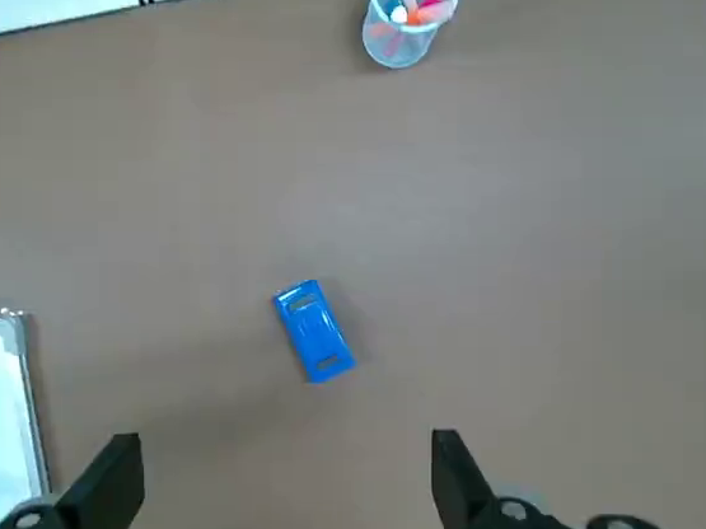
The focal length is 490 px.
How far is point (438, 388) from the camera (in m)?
0.57
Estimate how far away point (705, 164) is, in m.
0.57
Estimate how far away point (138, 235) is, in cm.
57.6
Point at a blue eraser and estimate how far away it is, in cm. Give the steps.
Pixel: (304, 309)
Opposite edges: (292, 286), (334, 376)
Size in pixels = √((334 - 292)² + (376 - 286)²) = 99 px
Physical size ≈ 10.9 cm
Depth = focal length × physical size / size in pixels = 490 × 10.9 / 99 = 53.9 cm
